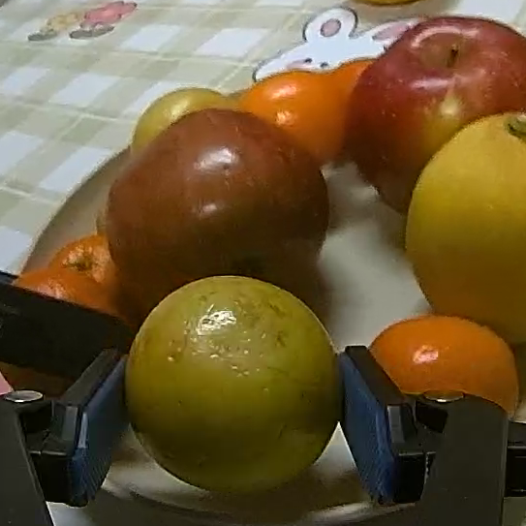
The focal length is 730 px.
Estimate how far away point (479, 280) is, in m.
0.173
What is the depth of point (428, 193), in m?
0.181
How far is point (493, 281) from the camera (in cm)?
17.1
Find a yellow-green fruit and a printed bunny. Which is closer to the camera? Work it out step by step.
Yellow-green fruit: at (232, 366), depth ≈ 12.0 cm
Printed bunny: at (334, 39), depth ≈ 37.6 cm
Comparison: 12.0 < 37.6
Closer to the camera: yellow-green fruit
